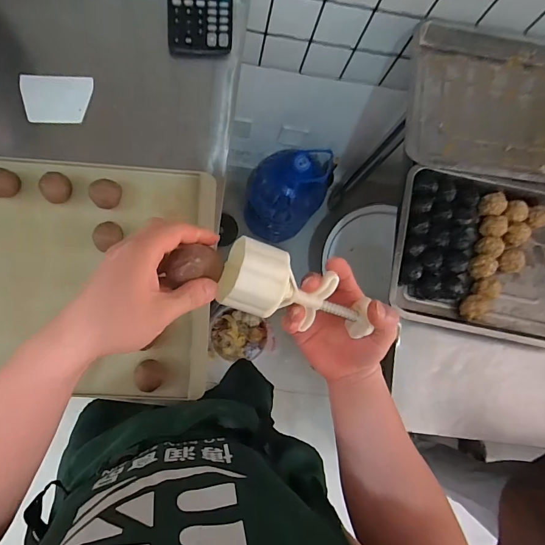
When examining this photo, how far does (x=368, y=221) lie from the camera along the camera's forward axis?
123.8 centimetres

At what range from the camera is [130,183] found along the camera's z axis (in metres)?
0.664

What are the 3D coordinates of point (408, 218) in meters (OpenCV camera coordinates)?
(0.226, -0.085, 0.713)

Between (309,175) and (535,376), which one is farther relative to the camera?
(309,175)

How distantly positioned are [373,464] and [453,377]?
361mm

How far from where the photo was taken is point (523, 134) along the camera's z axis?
0.813m

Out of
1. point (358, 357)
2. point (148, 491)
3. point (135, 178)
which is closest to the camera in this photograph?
point (148, 491)

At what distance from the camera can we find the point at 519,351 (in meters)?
0.719

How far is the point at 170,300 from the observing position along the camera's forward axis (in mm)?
307

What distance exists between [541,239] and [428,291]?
0.252m

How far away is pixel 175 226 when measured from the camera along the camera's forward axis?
0.319 m

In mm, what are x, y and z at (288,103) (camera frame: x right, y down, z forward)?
(30, -463, 1147)

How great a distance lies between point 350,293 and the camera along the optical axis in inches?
16.76

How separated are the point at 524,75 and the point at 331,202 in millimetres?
724

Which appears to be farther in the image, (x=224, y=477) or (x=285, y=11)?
(x=285, y=11)

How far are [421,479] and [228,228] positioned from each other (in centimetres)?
112.8

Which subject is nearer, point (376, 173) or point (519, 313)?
point (519, 313)

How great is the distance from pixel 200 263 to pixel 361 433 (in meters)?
0.262

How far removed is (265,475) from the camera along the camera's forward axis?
34.4 centimetres

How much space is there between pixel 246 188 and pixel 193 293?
4.013 feet

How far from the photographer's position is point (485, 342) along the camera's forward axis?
0.713m

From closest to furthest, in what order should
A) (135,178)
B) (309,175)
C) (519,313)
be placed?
1. (135,178)
2. (519,313)
3. (309,175)

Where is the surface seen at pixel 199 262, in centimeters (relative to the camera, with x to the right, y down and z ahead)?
(-6.7, -0.6, 33.1)
